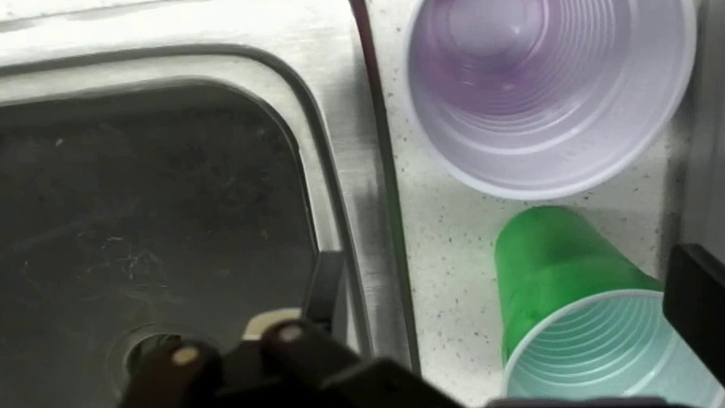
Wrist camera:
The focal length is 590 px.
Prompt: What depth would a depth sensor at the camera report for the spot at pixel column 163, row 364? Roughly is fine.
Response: 105 millimeters

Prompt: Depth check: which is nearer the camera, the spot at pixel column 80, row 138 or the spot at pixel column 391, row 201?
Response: the spot at pixel column 391, row 201

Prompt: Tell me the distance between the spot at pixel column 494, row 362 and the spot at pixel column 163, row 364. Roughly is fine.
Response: 306 millimeters

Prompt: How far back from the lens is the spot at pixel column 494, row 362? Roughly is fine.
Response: 377 millimeters

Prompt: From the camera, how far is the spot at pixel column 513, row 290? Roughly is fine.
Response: 269 millimeters

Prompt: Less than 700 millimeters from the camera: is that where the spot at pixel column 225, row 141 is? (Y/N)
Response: Y

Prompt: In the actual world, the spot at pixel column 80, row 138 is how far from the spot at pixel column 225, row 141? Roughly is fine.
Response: 108 millimeters

